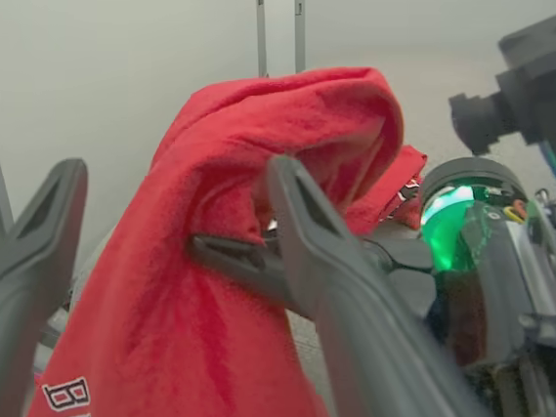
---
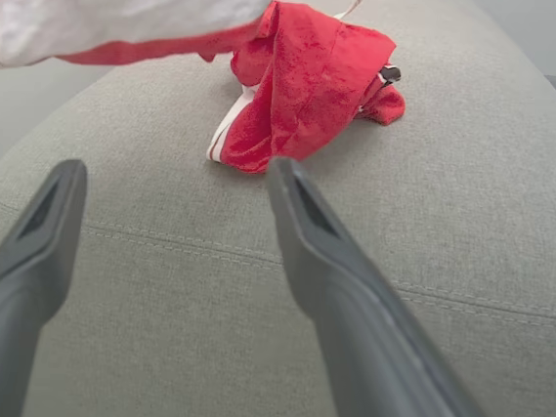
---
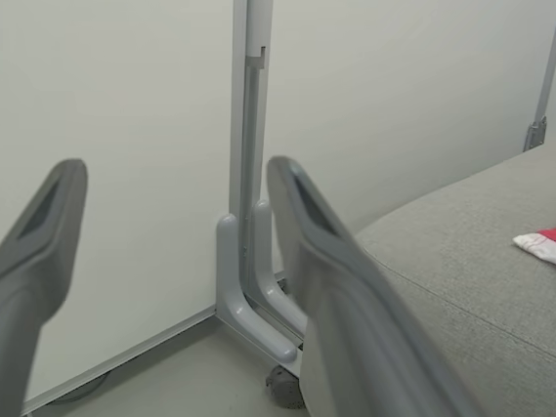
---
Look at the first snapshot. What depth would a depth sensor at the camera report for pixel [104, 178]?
Approximately 903 millimeters
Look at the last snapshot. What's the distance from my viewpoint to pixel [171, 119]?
Approximately 616 millimeters
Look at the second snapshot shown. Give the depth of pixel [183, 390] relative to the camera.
Approximately 345 millimeters
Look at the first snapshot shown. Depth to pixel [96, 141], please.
Approximately 856 millimeters
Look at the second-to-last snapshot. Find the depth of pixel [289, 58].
Approximately 326 millimeters
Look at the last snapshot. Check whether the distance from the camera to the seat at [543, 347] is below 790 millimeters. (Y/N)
Y
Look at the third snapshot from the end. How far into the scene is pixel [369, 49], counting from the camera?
Approximately 1273 millimeters
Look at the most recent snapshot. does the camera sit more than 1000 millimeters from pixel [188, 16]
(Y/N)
N
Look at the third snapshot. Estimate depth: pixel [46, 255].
Approximately 77 millimeters
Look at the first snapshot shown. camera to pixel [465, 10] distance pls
Approximately 1183 millimeters
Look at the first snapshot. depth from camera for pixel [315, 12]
Approximately 1352 millimeters
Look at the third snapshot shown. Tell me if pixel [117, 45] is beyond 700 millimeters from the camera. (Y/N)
N
